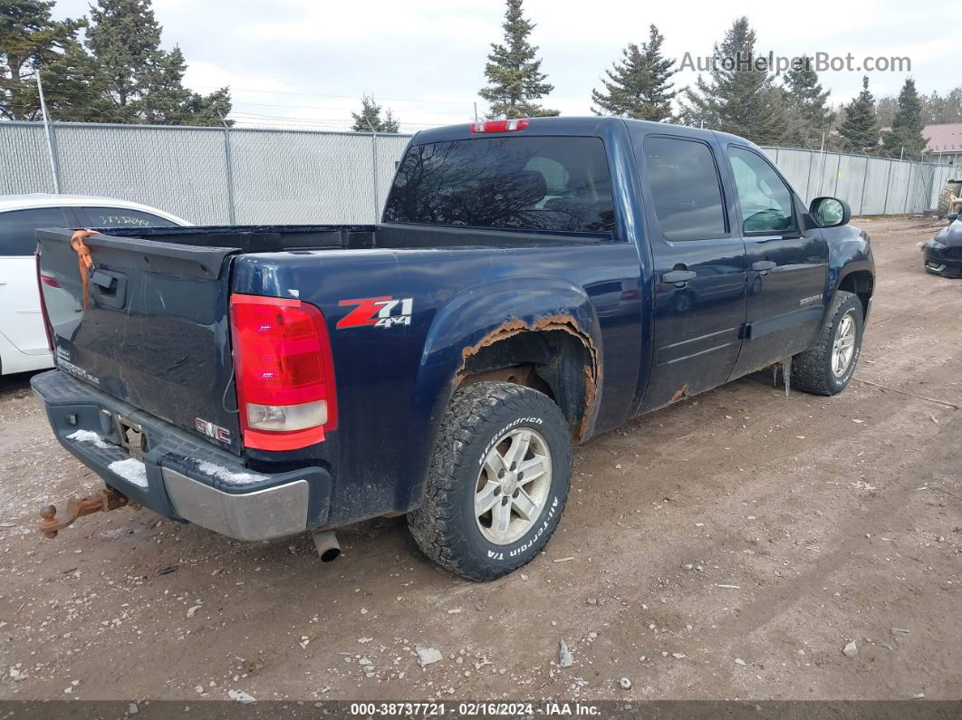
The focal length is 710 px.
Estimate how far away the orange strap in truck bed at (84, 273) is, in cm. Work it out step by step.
Endpoints: (91, 230), (84, 309)
Actual span ≈ 32.7 cm
Span in pixels = √((91 − 84)² + (309 − 230)²) = 79 px
Depth = focal length × actual span ÷ span in pixels = 710 × 32.7 ÷ 79 = 293.9 cm
